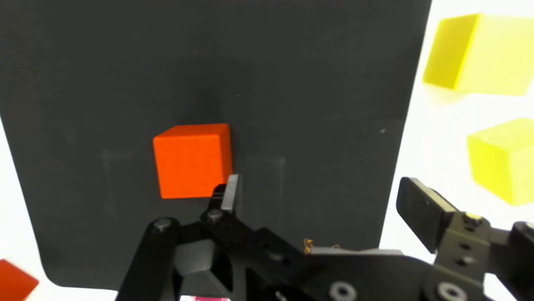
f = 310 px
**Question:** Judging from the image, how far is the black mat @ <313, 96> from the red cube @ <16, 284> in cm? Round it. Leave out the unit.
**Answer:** 38

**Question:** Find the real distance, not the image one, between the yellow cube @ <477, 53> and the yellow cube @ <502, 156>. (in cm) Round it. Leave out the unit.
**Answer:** 9

